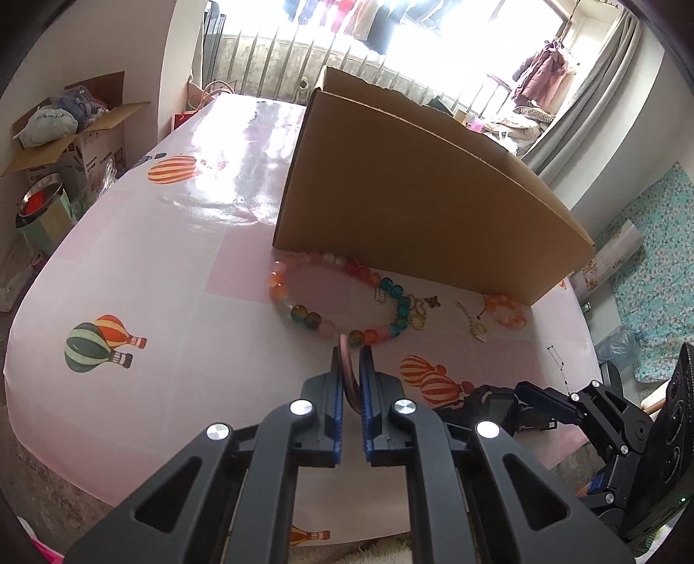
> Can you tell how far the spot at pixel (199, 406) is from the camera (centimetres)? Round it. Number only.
10
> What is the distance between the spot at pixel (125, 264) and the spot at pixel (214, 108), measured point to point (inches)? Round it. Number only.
13
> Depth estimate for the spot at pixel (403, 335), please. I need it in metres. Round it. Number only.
0.17
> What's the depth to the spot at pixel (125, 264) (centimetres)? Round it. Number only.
12
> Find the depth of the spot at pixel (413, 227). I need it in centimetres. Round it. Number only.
17
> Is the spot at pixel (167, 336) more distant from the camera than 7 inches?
no
